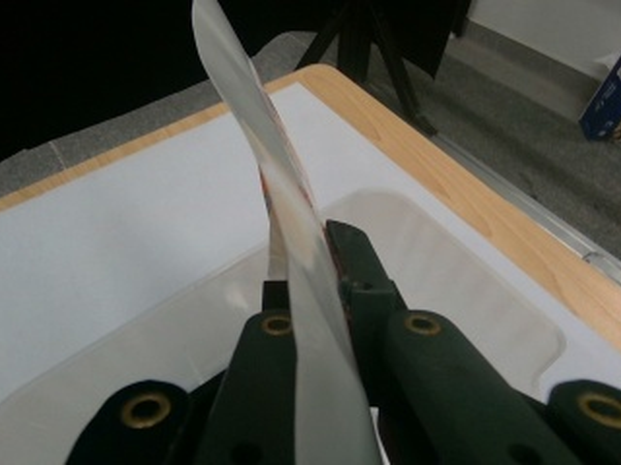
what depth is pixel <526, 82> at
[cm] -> 151.1 cm
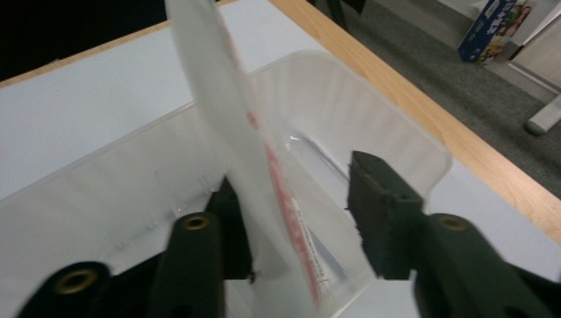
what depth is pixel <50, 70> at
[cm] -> 31.8 cm
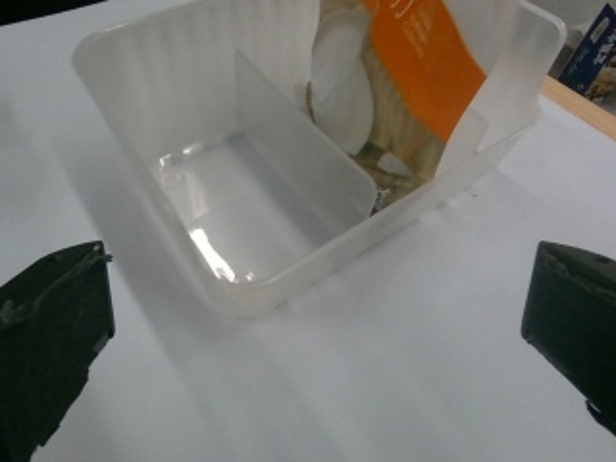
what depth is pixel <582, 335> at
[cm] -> 7.6 cm
